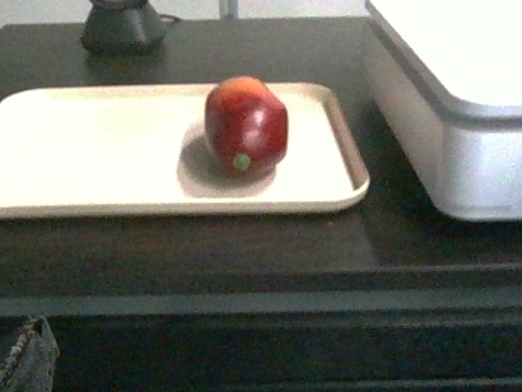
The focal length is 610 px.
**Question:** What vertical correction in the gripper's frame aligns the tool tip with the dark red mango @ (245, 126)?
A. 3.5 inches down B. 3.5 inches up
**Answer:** A

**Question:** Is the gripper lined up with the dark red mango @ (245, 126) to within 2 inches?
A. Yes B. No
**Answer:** B

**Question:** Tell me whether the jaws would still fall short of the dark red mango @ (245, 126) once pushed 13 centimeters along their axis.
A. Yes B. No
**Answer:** A

